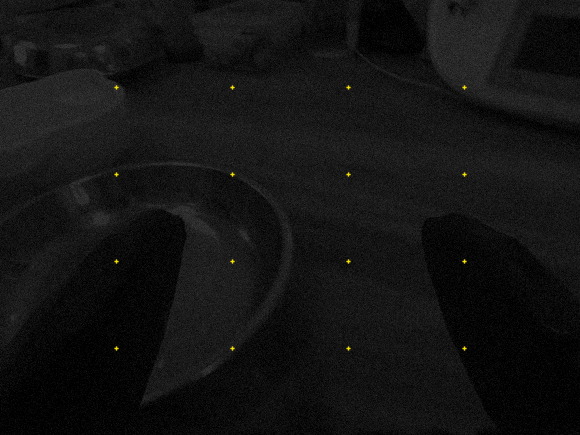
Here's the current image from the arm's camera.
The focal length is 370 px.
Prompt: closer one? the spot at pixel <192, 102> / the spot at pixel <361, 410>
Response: the spot at pixel <361, 410>

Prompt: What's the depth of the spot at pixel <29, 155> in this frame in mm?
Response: 212 mm

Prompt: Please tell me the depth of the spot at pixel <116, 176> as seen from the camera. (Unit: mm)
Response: 236 mm

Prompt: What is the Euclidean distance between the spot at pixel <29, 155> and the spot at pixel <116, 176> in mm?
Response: 47 mm

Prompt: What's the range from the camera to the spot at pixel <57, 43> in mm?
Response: 413 mm

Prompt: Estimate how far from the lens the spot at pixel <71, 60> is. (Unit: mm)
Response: 407 mm

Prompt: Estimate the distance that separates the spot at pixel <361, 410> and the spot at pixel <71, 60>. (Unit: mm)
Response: 451 mm

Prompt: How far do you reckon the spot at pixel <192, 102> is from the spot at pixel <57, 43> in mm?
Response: 171 mm

